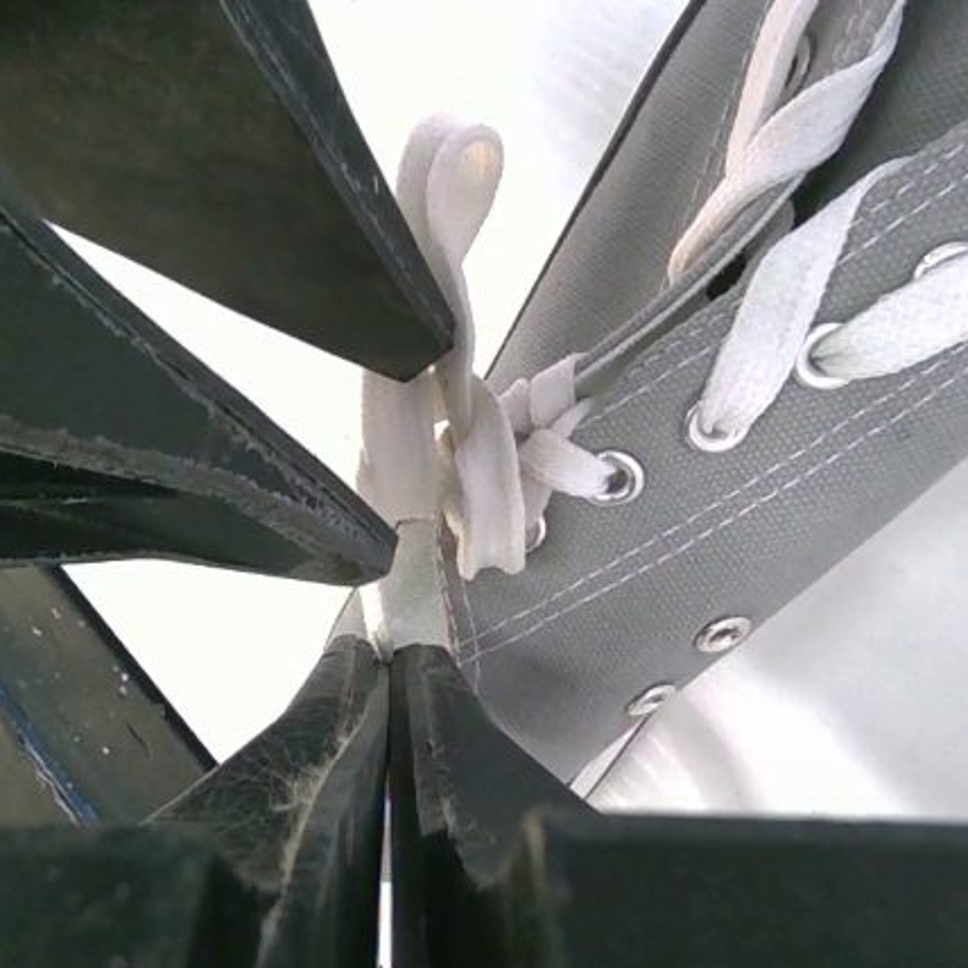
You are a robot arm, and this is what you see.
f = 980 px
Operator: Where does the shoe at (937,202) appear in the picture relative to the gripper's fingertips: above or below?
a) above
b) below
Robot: a)
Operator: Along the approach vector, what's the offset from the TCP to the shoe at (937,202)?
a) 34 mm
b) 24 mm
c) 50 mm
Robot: b)
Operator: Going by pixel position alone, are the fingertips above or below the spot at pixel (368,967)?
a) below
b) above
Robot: b)
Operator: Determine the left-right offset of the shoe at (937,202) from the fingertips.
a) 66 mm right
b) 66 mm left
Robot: a)
